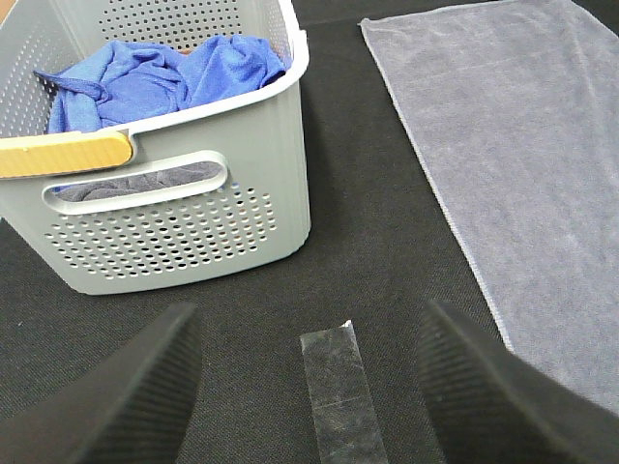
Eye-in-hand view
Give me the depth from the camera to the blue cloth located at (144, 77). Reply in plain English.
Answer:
Somewhere near 51.2 centimeters.
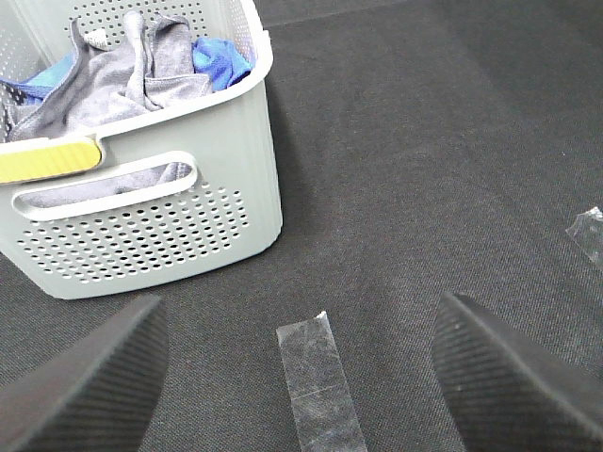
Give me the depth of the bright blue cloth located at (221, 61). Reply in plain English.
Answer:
Somewhere near 49.9 centimeters.
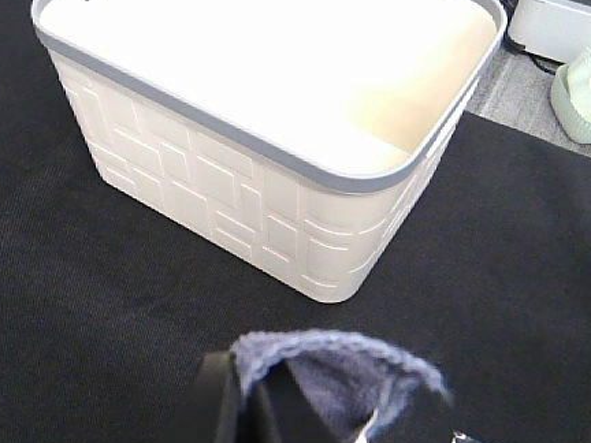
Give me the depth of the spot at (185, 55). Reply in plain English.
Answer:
Somewhere near 65.3 centimeters.
